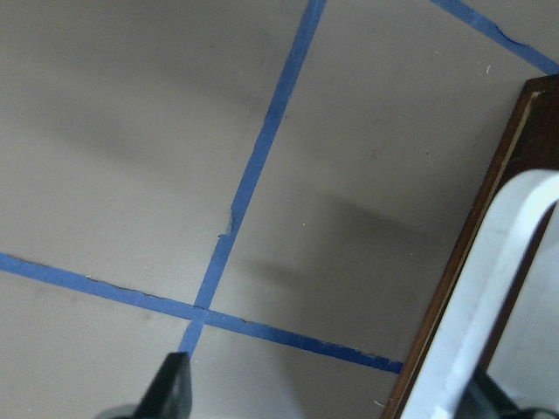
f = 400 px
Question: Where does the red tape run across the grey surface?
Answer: The tape on the grey surface is blue, not red.

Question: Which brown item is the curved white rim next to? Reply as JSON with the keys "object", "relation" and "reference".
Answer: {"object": "curved white rim", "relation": "next to", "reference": "brown wooden-looking edge"}

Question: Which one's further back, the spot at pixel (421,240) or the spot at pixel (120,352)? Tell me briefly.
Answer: The spot at pixel (421,240), it's more distant.

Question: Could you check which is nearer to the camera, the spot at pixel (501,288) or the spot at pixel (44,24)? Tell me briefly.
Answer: The spot at pixel (501,288) is in front.

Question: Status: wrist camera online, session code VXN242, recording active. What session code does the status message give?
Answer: VXN242

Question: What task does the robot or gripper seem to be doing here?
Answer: Unclear, perhaps handling a white-rimmed object

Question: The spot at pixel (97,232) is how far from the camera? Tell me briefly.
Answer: 23.5 centimeters from the camera.

